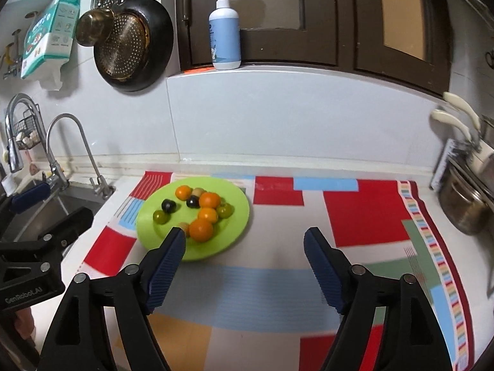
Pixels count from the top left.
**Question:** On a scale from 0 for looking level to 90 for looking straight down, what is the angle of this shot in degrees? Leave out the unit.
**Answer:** 37

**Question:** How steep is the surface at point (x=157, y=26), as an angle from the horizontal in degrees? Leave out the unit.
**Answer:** 89

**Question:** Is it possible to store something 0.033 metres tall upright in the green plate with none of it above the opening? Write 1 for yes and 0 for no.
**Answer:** 0

